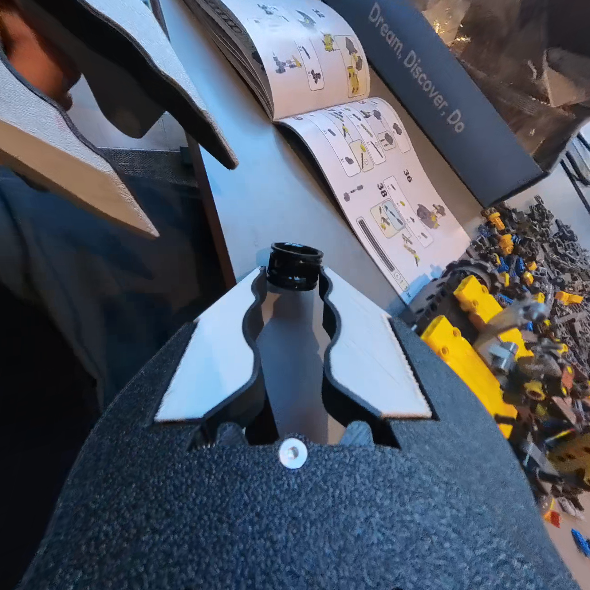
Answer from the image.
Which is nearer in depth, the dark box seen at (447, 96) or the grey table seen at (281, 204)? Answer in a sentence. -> Looking at the dark box seen at (447, 96) and the grey table seen at (281, 204), what sits nearer the lens is the grey table.
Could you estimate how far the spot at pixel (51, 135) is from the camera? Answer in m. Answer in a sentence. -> The camera sees the spot at pixel (51, 135) at a depth of 0.076 metres.
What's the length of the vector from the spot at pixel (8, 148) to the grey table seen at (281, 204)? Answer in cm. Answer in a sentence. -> Measured in 3D, the distance from the spot at pixel (8, 148) to the grey table seen at (281, 204) is 12.9 centimetres.
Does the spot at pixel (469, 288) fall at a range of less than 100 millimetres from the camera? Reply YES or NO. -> NO
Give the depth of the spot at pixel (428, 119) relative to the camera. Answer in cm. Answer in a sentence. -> From the viewpoint of this photo, the spot at pixel (428, 119) is 26.7 centimetres away.
